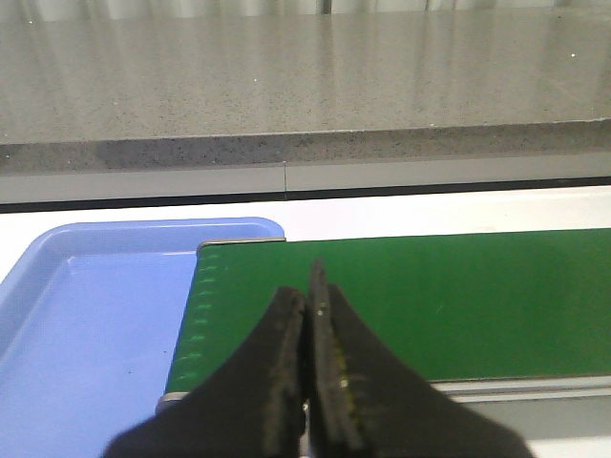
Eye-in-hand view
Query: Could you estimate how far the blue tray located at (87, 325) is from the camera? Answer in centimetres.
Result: 42.8 centimetres
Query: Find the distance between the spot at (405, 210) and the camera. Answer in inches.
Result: 22.7 inches
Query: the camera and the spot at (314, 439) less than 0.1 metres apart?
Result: yes
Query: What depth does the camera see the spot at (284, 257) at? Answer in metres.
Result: 0.403 metres
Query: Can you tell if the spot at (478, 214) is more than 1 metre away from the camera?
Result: no
